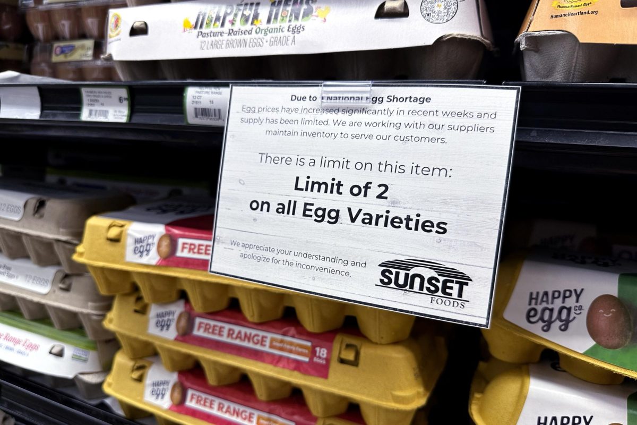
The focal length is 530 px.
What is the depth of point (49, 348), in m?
0.622
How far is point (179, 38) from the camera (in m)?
0.462
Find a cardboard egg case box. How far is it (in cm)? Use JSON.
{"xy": [182, 265], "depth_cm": 47.8}
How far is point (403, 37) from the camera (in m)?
0.378
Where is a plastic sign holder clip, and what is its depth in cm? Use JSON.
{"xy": [346, 93], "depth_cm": 35.5}
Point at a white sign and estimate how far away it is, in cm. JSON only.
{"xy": [368, 195], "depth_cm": 35.1}
